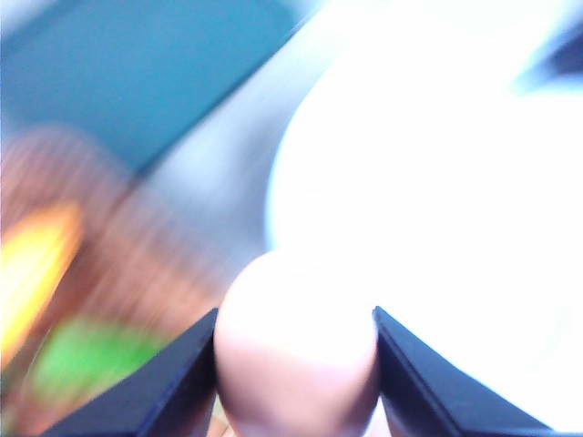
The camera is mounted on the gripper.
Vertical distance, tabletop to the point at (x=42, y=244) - 2.8 cm
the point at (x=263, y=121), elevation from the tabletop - 0.0 cm
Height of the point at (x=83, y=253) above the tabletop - 1.6 cm
